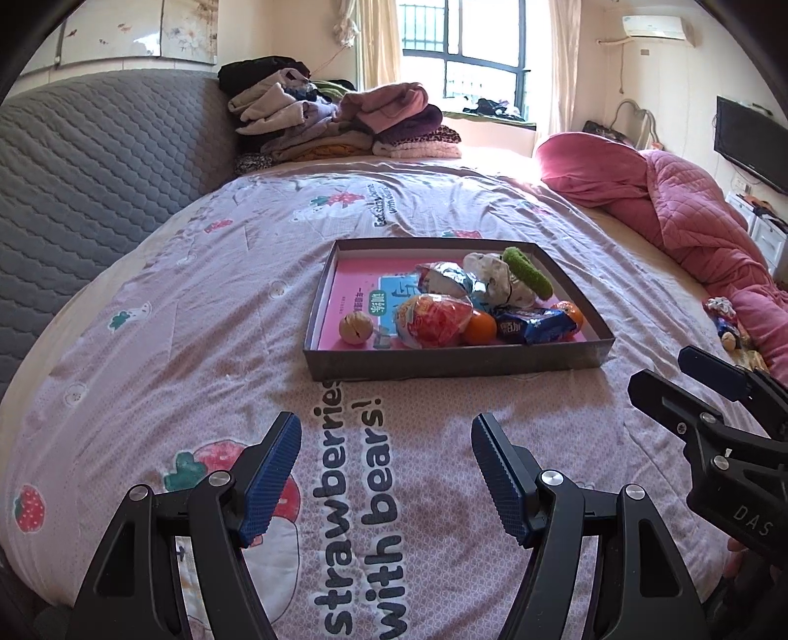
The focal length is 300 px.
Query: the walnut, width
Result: 3 centimetres
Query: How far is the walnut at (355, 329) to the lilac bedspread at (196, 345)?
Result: 18 centimetres
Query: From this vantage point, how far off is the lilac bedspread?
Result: 28 centimetres
